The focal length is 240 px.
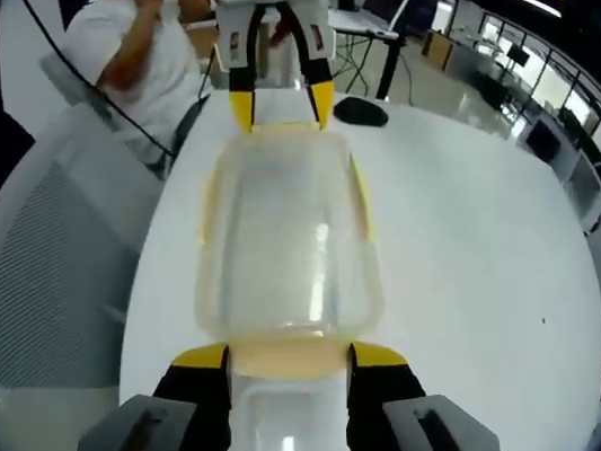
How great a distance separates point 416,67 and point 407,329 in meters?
4.13

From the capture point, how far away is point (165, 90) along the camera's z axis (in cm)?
51.2

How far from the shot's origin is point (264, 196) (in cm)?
20.0

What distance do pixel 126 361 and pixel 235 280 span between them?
0.527 ft

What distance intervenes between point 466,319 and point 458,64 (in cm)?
468.0

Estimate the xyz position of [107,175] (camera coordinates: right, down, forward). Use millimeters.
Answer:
(-225, -62, 210)

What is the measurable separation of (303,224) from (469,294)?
233 millimetres

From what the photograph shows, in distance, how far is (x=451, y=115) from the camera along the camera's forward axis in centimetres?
209.9

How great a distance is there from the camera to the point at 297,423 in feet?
0.52

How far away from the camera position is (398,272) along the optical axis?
0.809ft

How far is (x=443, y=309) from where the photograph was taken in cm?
22.6

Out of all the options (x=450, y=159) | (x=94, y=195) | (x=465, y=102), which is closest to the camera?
(x=94, y=195)

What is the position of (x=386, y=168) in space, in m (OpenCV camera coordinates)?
(0.128, -0.085, 0.333)

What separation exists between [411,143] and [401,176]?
10.1 cm

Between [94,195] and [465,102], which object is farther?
[465,102]

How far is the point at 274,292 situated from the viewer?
0.522 ft

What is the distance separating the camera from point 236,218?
191mm

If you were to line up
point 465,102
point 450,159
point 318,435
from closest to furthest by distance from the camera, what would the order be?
point 318,435 < point 450,159 < point 465,102

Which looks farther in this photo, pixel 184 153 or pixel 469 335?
pixel 184 153

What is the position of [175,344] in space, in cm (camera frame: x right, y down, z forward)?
(-11.8, 11.4, 18.5)

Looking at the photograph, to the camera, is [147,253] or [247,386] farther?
[147,253]

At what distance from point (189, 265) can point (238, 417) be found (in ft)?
0.53

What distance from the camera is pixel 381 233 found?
0.889 ft
